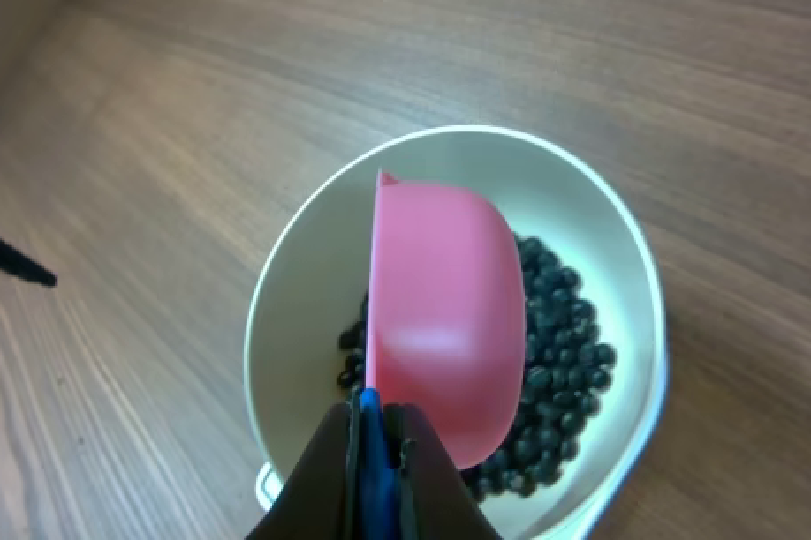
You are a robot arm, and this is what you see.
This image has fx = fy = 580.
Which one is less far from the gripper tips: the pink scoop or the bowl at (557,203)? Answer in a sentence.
For the pink scoop versus the bowl, the item nearer the tool tip is the pink scoop.
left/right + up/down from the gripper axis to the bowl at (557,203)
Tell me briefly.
The gripper should go 75 mm right and 23 mm down.
